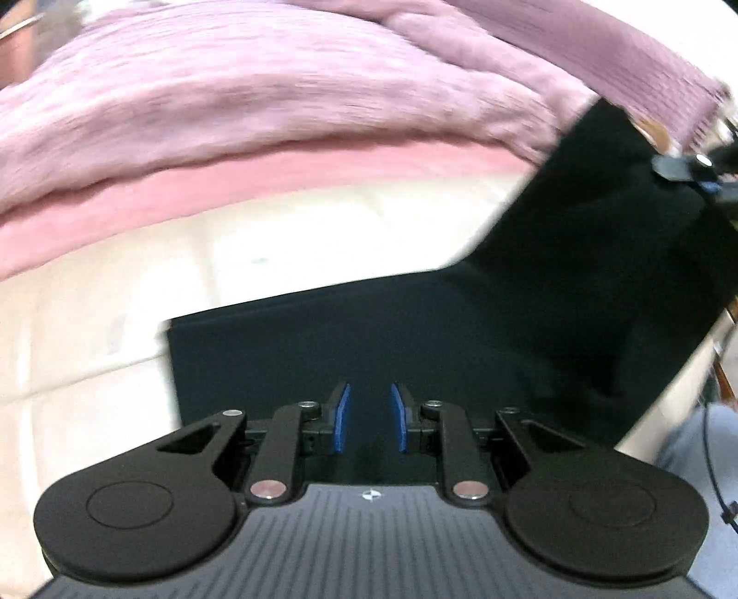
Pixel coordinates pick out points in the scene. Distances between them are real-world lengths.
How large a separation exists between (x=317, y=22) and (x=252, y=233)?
39.94 inches

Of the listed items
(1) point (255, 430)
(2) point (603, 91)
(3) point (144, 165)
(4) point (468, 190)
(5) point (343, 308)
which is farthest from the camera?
(2) point (603, 91)

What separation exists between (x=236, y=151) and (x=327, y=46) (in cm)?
44.9

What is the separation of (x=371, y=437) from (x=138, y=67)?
637mm

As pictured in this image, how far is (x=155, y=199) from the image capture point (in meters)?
0.321

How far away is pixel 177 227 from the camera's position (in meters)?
0.308

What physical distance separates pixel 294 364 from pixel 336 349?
0.110 feet

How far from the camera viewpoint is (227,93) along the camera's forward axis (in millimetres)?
324

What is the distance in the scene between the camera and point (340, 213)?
36.0cm

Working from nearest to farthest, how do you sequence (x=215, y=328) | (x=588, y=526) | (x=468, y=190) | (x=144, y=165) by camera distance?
(x=588, y=526)
(x=215, y=328)
(x=144, y=165)
(x=468, y=190)

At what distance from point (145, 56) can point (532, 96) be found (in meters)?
0.764

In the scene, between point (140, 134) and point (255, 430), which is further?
point (140, 134)

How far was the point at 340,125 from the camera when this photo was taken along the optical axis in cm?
40.5

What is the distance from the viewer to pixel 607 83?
0.934 meters

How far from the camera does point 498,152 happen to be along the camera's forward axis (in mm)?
545

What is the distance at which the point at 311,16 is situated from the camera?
0.936 metres

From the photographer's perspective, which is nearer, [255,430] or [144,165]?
[255,430]

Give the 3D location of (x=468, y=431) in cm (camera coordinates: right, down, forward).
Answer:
(2.7, 3.3, 8.6)

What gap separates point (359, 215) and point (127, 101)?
31.4 cm

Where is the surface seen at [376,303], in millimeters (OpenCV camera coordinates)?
(5, -3, 288)

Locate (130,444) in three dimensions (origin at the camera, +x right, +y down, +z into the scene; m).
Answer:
(-0.171, 0.098, 0.188)

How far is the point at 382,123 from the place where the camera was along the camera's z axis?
1.419 feet

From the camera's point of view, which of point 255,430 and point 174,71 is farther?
point 174,71
